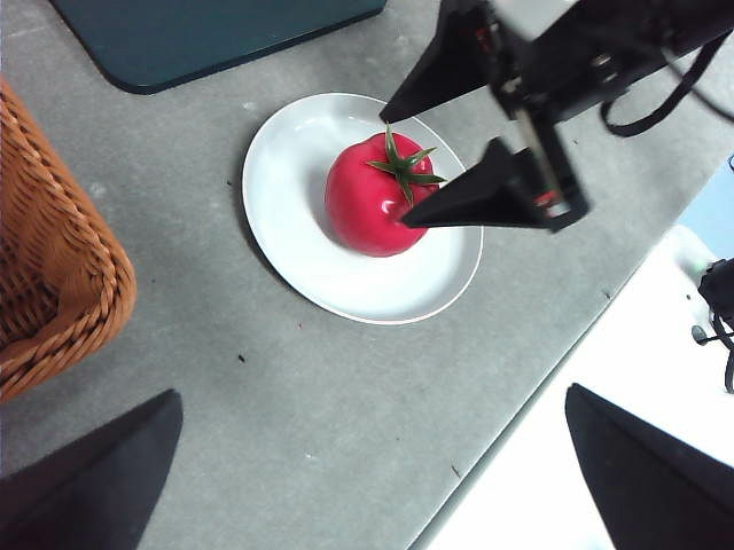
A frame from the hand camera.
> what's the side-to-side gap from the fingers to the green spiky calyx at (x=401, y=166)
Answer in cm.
1.6 cm right to line up with the green spiky calyx at (x=401, y=166).
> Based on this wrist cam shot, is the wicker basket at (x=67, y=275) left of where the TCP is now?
yes
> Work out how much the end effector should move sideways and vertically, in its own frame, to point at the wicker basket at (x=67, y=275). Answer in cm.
To center the wicker basket at (x=67, y=275) on the tool axis, the gripper moves 15.8 cm left and 2.2 cm down.
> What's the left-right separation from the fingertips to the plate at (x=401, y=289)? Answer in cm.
Around 1.8 cm right.
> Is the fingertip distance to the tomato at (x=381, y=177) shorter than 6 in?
no
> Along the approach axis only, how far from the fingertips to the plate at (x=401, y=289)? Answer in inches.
9.7 in in the pointing direction.
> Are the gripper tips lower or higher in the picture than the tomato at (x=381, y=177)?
The gripper tips are lower in the picture.
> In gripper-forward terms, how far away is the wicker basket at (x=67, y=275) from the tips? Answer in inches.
Approx. 5.7 in.
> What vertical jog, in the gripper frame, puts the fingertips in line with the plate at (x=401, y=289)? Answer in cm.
In gripper coordinates, the vertical correction needed to align with the plate at (x=401, y=289) is 7.2 cm down.
